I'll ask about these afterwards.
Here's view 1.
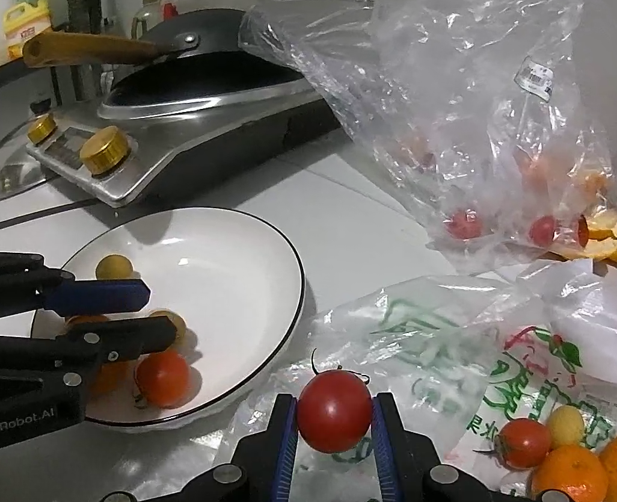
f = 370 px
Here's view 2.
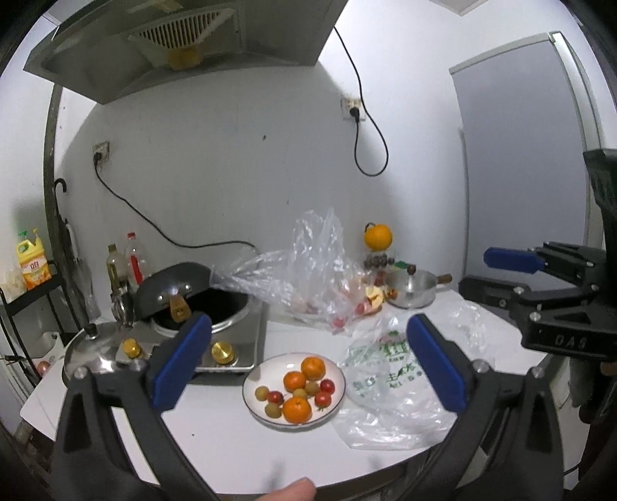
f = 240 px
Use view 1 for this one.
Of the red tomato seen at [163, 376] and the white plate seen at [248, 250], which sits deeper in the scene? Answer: the white plate
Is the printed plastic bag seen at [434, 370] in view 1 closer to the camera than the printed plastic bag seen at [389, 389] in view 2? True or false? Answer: true
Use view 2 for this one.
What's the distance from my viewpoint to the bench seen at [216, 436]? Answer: 266 mm
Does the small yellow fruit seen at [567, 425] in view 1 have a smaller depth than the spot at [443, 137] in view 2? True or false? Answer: true
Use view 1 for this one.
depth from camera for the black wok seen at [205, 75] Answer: 367 mm
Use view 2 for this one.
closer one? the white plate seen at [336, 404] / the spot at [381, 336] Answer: the white plate seen at [336, 404]
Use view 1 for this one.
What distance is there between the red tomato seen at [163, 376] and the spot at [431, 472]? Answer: 135 mm
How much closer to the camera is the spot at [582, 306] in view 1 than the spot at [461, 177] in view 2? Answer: 762 mm
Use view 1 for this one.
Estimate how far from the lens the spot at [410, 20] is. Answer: 228 mm
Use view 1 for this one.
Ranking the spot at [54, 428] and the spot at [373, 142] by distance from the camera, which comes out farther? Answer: the spot at [373, 142]
